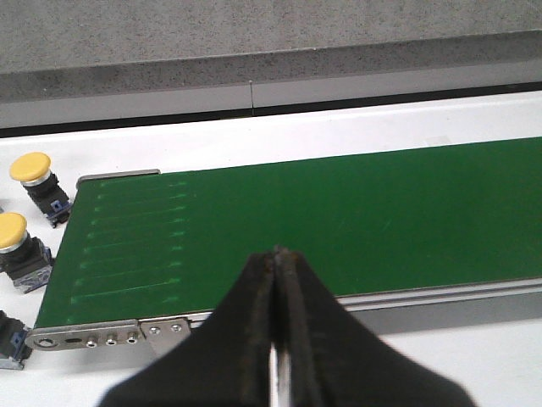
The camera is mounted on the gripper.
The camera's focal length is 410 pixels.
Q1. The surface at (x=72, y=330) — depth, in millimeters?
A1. about 294 millimeters

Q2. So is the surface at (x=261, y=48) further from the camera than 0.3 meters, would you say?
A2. yep

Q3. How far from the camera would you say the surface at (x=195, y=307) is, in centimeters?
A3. about 30.3 centimeters

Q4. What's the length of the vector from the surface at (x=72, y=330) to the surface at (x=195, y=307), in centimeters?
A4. about 8.6 centimeters

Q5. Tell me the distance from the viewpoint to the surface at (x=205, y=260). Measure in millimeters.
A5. about 332 millimeters

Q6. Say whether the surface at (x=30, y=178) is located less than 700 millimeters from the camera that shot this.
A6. yep

